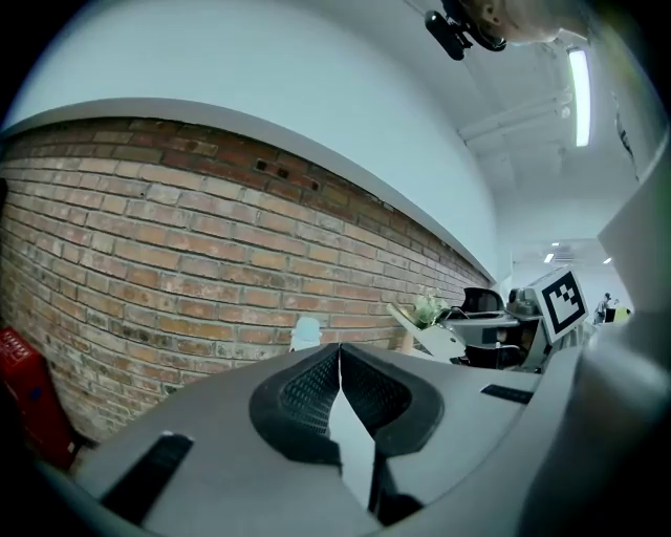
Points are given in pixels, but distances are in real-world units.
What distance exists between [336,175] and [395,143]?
0.29 m

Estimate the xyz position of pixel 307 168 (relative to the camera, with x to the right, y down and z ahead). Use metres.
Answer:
(-0.101, -0.353, 0.505)

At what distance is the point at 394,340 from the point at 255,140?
1.02 metres

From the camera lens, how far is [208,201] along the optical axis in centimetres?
35.7

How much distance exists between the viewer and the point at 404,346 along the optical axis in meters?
0.68

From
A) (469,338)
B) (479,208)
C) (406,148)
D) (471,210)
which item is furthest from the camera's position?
(479,208)

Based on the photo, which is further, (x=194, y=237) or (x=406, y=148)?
(x=406, y=148)

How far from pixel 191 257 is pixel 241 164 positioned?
0.32 meters

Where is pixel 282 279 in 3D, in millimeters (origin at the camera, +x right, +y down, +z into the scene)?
(-165, 37, 470)

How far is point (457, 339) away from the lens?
0.15 metres

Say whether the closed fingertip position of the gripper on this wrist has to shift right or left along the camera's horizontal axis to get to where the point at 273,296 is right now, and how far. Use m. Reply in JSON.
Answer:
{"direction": "left", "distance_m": 0.199}

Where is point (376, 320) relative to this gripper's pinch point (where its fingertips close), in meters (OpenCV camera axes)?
(0.171, 0.181, 0.558)

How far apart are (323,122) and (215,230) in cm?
44.0

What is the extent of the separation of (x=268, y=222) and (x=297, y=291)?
0.23 meters

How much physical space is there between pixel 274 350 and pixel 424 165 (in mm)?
996

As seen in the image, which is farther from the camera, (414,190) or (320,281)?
(414,190)

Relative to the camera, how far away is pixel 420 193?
1.982 feet

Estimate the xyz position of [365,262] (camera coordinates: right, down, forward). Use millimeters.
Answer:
(118, -19, 633)

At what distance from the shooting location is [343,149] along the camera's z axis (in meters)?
0.41

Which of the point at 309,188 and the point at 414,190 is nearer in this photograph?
the point at 309,188

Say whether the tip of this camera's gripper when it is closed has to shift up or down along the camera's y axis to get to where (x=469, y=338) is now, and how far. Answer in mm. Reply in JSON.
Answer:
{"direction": "down", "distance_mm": 26}

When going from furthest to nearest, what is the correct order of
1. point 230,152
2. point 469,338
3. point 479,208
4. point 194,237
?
point 479,208
point 230,152
point 194,237
point 469,338

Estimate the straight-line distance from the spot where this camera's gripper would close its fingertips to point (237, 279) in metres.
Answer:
0.41

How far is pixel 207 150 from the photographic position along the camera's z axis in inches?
13.24

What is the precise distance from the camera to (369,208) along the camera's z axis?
64.6 cm

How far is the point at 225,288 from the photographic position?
387 mm

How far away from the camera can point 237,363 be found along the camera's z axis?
391mm
